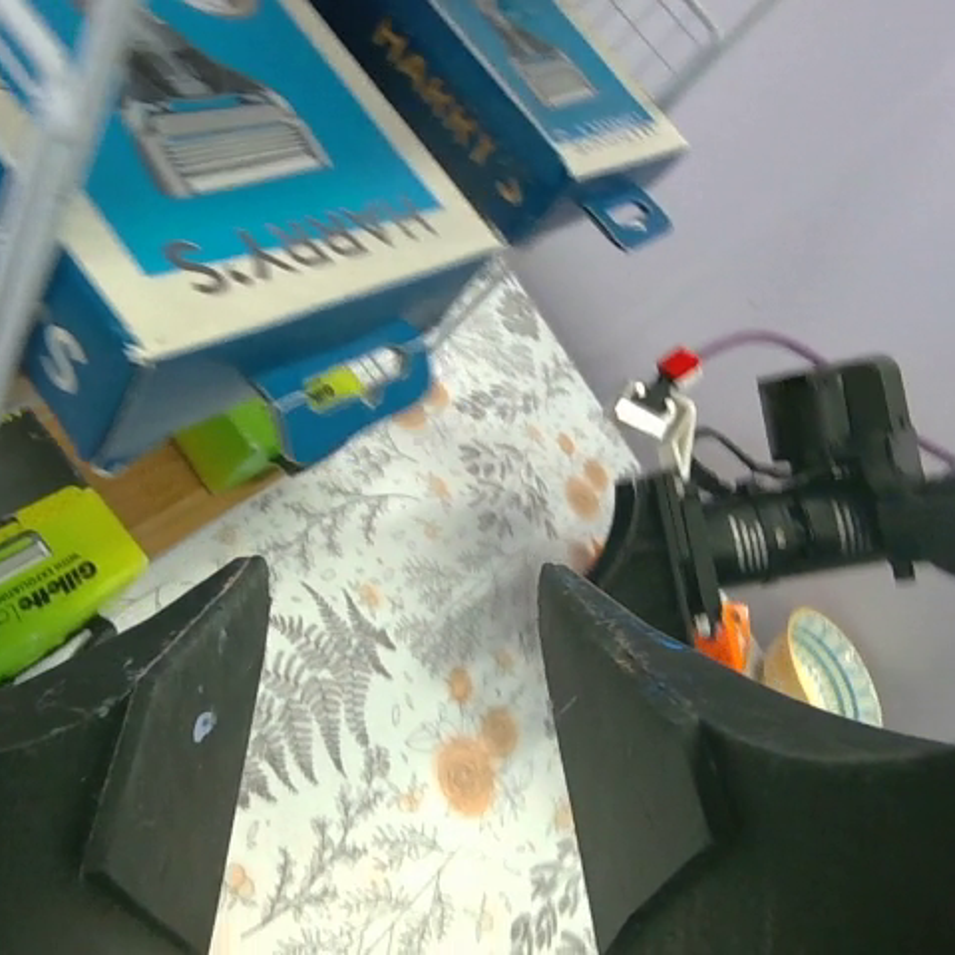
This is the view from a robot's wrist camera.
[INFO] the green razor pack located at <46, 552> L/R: left
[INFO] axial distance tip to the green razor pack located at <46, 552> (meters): 0.10
